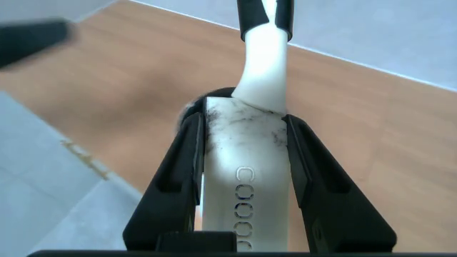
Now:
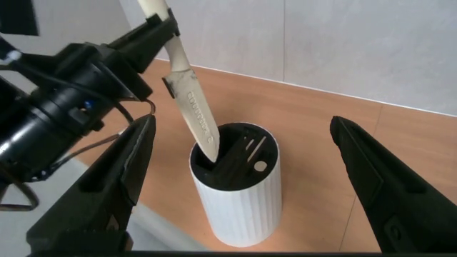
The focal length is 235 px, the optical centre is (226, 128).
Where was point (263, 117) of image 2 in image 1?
hidden
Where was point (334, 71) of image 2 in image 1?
[347, 34]
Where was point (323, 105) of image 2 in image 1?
[330, 73]
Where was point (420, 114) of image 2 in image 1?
[436, 90]
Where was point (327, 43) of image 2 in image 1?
out of view
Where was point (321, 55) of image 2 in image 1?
[336, 12]
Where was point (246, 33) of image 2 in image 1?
out of view
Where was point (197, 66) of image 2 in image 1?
[186, 16]
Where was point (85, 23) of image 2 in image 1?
out of view
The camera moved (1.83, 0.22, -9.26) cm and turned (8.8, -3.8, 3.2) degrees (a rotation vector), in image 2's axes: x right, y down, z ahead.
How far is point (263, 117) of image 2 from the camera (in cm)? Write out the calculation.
In image 1: hidden, so can't triangulate
Depth ≈ 75.2 cm
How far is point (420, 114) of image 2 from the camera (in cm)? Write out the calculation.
In image 1: (436, 90)
Lens distortion: small
With the camera's turn undone = (436, 90) rotated by (-8.8, 3.8, -3.2) degrees = (460, 113)
Parallax in x = 460 − 420 = 40 px
Pixels from centre = 460 − 226 = 234 px
Depth = (focal length × move right − pixels from centre × move ahead) ÷ parallax = (235 × 1.83 − 234 × (-9.26)) ÷ 40 = (430.05 − (-2166.84)) ÷ 40 = 2596.89 ÷ 40 = 64.9 cm
